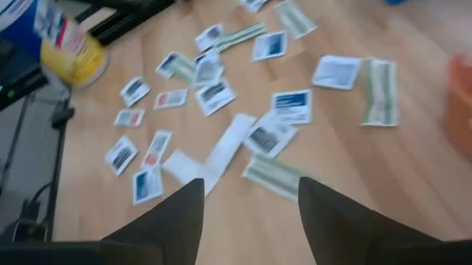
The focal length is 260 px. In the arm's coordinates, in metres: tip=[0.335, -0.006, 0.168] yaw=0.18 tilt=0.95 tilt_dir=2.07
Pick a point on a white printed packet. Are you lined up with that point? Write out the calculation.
White printed packet: at (336, 72)
Going straight down, the gripper lands at: (313, 246)
Error right in the image ~ 0.061 m
Error up in the image ~ 0.201 m
Image right, in the arm's axes = (cos(yaw), sin(yaw)) = (cos(0.18), sin(0.18)) = (0.984, 0.179)
Image up, in the arm's axes = (-sin(yaw), cos(yaw)) = (-0.179, 0.984)
Move = error right * image right + error up * image up = 0.061 * (0.984, 0.179) + 0.201 * (-0.179, 0.984) = (0.024, 0.209) m
Target = tip + move = (0.335, -0.006) + (0.024, 0.209) = (0.359, 0.203) m
Length of the move = sqrt(0.024**2 + 0.209**2) = 0.210 m
Lined up (within 0.02 m)? 0.210 >= 0.02, so no
